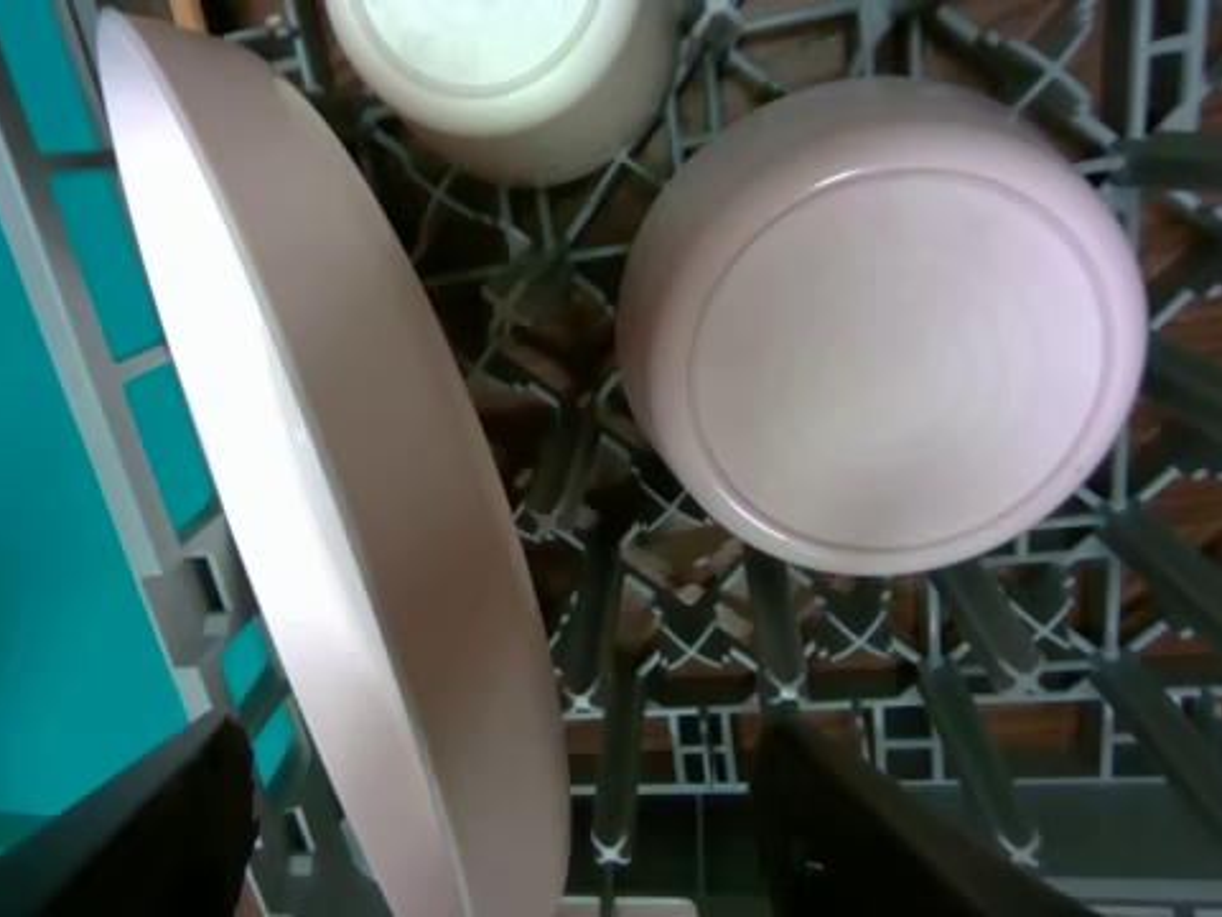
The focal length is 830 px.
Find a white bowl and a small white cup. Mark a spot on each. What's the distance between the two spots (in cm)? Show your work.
White bowl: pixel (884, 317), depth ≈ 16.7 cm
Small white cup: pixel (523, 80), depth ≈ 14.7 cm
Difference in the image plane ≈ 8.3 cm
Depth difference = 16.7 - 14.7 = 2.0 cm
Straight-line distance = √(difference in the image plane² + depth difference²) = √(8.3² + 2.0²) = 8.5 cm
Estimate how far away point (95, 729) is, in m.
0.392
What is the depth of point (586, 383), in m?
0.270
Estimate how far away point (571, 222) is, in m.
0.250
